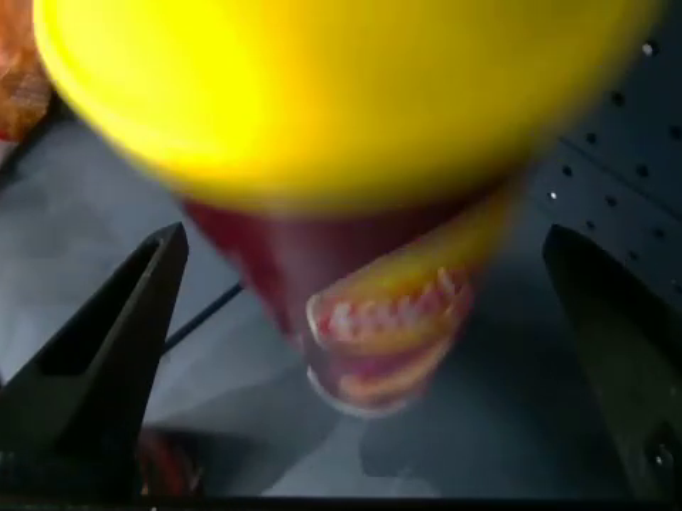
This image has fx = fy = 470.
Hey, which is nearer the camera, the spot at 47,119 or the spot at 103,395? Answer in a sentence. The spot at 103,395 is the nearer one.
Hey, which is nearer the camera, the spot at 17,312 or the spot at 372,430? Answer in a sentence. The spot at 372,430 is the nearer one.
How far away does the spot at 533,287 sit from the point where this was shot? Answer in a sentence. It's about 250 mm away.
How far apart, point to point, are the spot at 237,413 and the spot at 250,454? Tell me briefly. Approximately 20 mm.
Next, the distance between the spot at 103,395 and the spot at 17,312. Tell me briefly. ~236 mm
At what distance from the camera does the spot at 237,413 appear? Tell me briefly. Looks like 230 mm.
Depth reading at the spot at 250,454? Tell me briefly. Approximately 221 mm.
